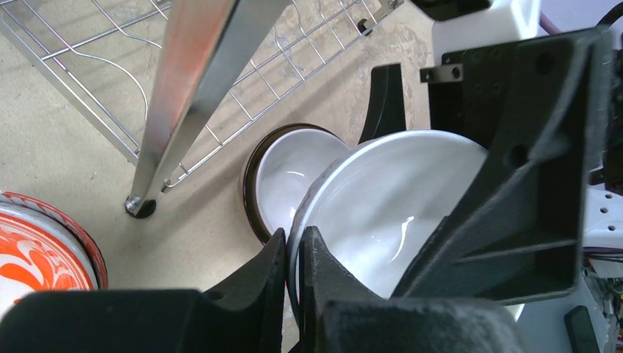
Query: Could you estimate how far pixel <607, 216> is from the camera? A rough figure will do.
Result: It's 31 cm away.
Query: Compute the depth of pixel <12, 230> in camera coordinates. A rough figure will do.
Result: Maybe 14 cm.
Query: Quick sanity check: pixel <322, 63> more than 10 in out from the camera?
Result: Yes
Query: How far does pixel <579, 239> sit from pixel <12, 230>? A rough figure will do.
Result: Straight line: 24 cm.
